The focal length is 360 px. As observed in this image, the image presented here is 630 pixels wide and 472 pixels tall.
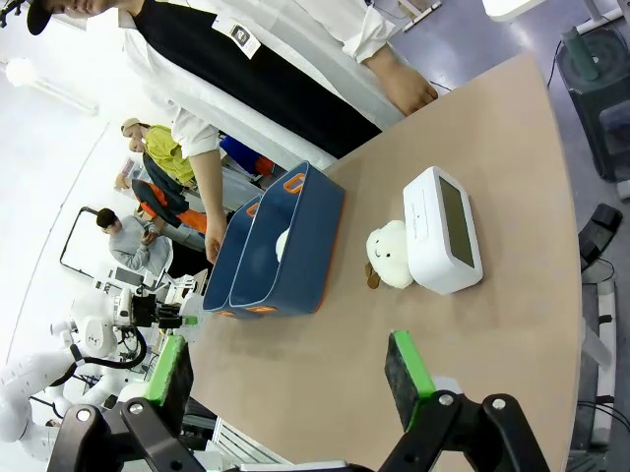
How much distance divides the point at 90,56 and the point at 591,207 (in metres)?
4.982

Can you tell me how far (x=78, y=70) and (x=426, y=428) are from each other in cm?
517.2

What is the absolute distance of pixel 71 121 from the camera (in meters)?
3.989

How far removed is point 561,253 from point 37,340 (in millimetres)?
4829

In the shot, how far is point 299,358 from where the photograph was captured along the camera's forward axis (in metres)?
0.579

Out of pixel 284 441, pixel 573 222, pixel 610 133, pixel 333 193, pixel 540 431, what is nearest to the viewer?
pixel 540 431

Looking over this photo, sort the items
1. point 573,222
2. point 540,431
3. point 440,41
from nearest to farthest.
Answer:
point 540,431
point 573,222
point 440,41

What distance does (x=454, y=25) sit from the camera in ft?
6.656

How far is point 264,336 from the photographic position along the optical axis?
0.720m

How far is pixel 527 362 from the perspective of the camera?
0.270 m

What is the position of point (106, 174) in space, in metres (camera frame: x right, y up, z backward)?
(-2.888, 0.950, -4.277)

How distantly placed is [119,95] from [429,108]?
15.390 ft

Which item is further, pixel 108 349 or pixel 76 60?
pixel 76 60

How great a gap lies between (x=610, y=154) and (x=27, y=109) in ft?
19.359

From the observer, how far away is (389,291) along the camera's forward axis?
468 millimetres

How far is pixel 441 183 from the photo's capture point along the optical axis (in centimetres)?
37.4

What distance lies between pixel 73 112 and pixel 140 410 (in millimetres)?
5539

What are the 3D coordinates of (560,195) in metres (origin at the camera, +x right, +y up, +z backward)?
(0.249, 0.049, -0.299)

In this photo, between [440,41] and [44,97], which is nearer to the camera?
[440,41]

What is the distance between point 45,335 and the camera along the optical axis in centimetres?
335.2

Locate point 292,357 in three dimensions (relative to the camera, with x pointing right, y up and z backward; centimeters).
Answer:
(-4.0, -20.0, -59.9)

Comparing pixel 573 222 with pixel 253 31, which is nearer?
pixel 573 222

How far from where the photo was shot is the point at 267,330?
2.360ft
